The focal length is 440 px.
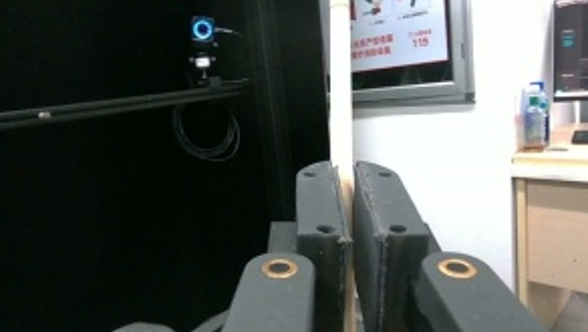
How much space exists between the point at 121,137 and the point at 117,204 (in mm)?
195

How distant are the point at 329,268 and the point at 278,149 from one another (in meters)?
1.438

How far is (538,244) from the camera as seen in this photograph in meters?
1.303

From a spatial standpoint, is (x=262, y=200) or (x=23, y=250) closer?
(x=23, y=250)

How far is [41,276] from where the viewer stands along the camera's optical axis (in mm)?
1159

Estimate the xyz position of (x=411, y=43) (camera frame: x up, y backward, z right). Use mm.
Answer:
(396, -1402, 380)

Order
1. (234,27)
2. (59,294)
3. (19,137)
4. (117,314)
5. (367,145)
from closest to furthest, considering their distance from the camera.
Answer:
(19,137) → (59,294) → (117,314) → (234,27) → (367,145)

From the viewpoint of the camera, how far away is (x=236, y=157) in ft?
5.165

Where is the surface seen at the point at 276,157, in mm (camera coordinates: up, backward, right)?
(27, -1515, -58)

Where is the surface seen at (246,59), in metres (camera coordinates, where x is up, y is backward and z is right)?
(0.369, -1.522, -0.162)

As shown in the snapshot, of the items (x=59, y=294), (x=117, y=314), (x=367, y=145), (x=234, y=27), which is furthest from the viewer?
(x=367, y=145)

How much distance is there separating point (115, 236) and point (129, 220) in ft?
0.200

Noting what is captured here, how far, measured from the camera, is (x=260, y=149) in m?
1.570

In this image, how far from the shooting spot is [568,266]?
1.253 meters

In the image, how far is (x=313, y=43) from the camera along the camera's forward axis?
1.432 meters

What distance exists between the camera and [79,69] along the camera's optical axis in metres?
1.189

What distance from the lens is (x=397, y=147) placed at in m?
1.547

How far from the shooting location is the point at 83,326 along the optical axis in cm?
124.1

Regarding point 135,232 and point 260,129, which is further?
point 260,129

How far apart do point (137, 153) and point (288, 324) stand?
4.425 ft

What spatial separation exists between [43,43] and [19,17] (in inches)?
2.97

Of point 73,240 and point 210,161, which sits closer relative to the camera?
point 73,240

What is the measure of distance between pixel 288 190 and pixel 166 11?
0.703 metres
